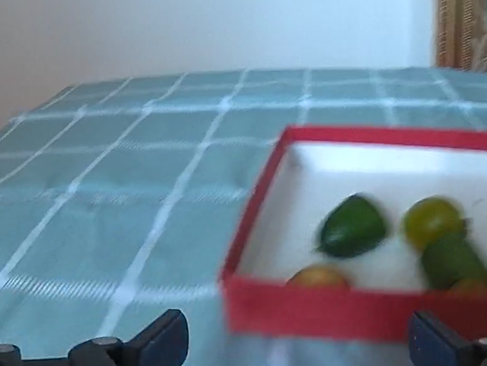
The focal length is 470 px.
Is the fruit at (356, 226)'s width under 0.02 m? True or false?
False
Which is further into the scene, the fruit at (356, 226) or the cloth at (92, 217)?
cloth
